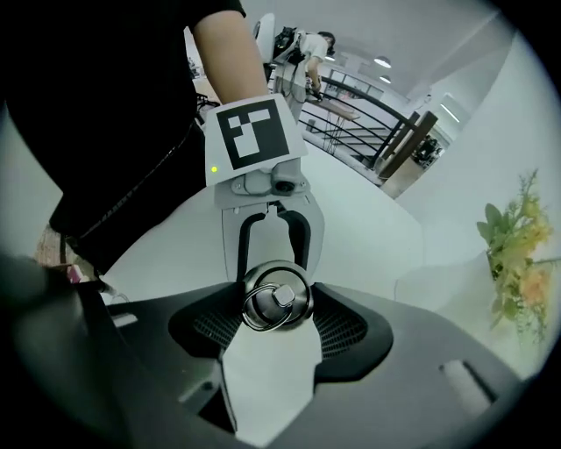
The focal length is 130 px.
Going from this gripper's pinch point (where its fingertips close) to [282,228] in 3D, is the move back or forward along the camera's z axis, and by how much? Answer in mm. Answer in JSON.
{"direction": "forward", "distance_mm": 148}

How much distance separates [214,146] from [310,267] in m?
0.145

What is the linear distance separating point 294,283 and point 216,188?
10.8cm

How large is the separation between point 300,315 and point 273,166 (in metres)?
0.111

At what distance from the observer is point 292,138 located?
9.4 centimetres

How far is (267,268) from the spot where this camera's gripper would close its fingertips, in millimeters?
31

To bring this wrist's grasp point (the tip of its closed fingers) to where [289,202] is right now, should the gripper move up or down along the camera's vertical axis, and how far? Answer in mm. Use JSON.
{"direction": "up", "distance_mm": 71}

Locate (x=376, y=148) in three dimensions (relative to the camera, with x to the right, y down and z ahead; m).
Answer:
(1.329, -1.005, 1.490)

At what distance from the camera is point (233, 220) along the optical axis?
0.124 meters

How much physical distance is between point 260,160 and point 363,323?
116 millimetres

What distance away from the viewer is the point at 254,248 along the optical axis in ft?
0.749

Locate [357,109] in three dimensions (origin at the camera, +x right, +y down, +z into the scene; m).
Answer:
(1.003, -1.480, 1.307)

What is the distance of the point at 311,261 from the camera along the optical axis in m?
0.137

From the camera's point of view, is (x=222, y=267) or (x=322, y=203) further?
(x=322, y=203)

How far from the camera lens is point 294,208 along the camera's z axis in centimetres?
13.0

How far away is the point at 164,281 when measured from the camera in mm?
173

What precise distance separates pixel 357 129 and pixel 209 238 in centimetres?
216.2

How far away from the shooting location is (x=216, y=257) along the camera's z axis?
0.212 metres

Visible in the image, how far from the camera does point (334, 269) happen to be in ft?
0.767

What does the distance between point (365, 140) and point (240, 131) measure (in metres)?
2.171

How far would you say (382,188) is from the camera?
156.4cm

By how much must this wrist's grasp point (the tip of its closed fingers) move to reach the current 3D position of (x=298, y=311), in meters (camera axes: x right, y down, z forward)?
(0.018, 0.008, -0.030)

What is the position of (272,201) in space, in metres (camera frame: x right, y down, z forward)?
(-0.010, -0.018, 0.128)

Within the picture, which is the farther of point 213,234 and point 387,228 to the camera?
point 387,228

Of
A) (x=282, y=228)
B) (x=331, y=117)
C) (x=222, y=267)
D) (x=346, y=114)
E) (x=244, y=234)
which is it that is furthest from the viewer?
(x=331, y=117)

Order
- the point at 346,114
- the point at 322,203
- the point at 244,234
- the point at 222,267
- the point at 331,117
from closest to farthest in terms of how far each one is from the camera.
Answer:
the point at 244,234 < the point at 222,267 < the point at 322,203 < the point at 346,114 < the point at 331,117

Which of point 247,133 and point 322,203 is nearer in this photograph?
point 247,133
